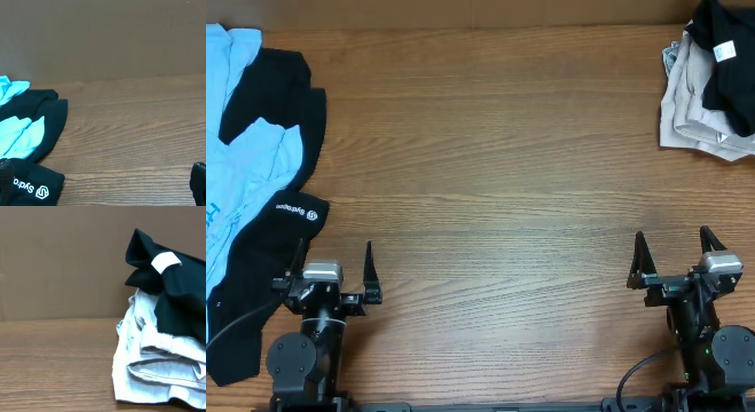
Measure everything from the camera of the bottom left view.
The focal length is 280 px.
The extra depth of pixel (3, 259) over pixel (98, 389) is 14.9 cm.
In this image, the depth of the small white tag near (163, 262) is roughly 39.8 cm.
Weighing pixel (89, 354) against pixel (170, 224) for camera distance, the nearer is pixel (89, 354).
Relative to the camera, pixel (74, 334) sits at a depth of 56.4 cm.
Along the camera's viewing axis, pixel (186, 219) is 58.7 cm out.
The image puts pixel (19, 274) at a depth of 57.6 cm.
